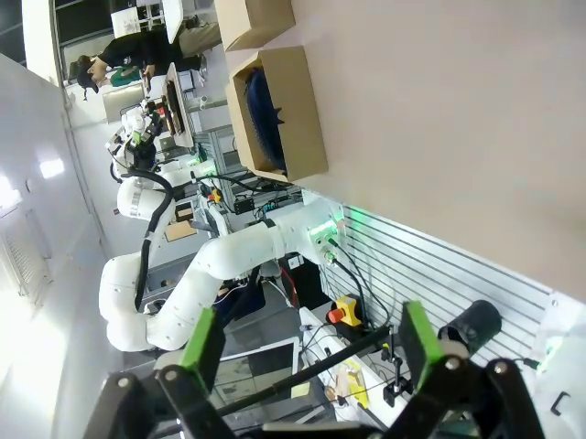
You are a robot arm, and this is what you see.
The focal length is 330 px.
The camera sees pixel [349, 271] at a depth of 902 millimetres.
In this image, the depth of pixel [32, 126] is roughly 3189 millimetres.
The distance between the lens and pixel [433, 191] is 390 millimetres.
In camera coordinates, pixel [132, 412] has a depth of 83 millimetres.
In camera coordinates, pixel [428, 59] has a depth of 318 millimetres.
